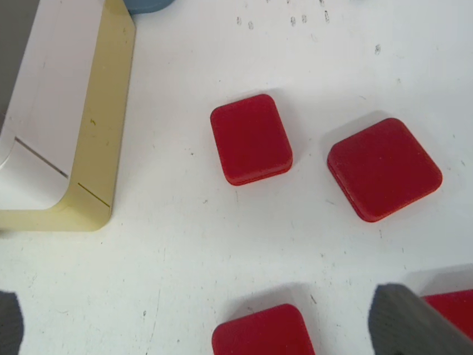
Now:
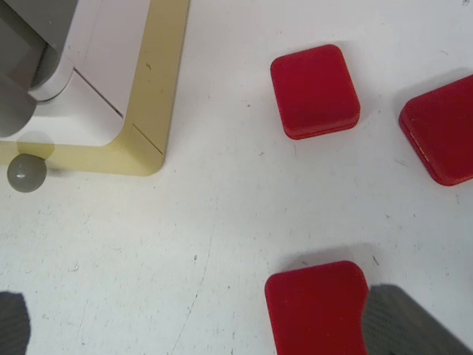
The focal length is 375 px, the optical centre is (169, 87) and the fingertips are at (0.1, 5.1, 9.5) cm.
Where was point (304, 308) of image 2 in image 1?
out of view
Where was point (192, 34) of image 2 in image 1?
[136, 85]
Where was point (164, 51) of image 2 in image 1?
[109, 104]
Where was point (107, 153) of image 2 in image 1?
[52, 213]
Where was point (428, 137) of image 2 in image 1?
[352, 177]
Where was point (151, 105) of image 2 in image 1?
[96, 160]
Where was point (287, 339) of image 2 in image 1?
out of view
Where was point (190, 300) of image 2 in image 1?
out of view
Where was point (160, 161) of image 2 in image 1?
[107, 214]
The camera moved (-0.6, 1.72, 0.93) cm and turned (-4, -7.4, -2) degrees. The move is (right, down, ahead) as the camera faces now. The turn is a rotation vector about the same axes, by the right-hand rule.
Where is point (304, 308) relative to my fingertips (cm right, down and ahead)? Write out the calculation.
In image 1: out of view, so can't triangulate
Depth ≈ 21.7 cm
Right of the camera ≈ 7.7 cm
Down from the camera ≈ 11.9 cm
Offset = (right, down, depth) - fingertips = (7.7, 11.9, 21.7) - (0.1, 5.1, 9.5) = (7.6, 6.8, 12.2) cm
Would closing now pinch that exact spot? no
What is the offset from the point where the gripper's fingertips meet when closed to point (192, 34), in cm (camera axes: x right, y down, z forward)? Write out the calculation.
In image 1: (136, 85)
Lens distortion: small, but non-square pixels can throw off triangulation
Depth ≈ 34.5 cm
Right of the camera ≈ 2.1 cm
Down from the camera ≈ -4.6 cm
Offset = (right, down, depth) - fingertips = (2.1, -4.6, 34.5) - (0.1, 5.1, 9.5) = (2.0, -9.7, 25.0) cm
Would closing now pinch that exact spot? no
